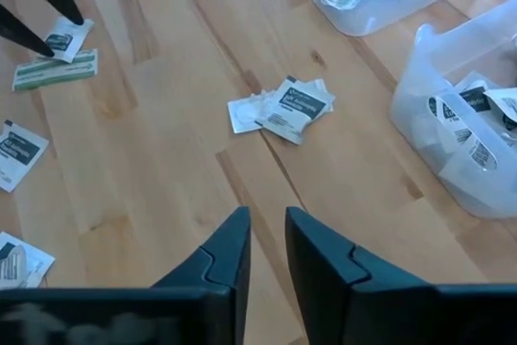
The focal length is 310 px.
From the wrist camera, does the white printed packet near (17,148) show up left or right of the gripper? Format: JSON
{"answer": "left"}
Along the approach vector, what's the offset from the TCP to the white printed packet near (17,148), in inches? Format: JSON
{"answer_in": 7.2}
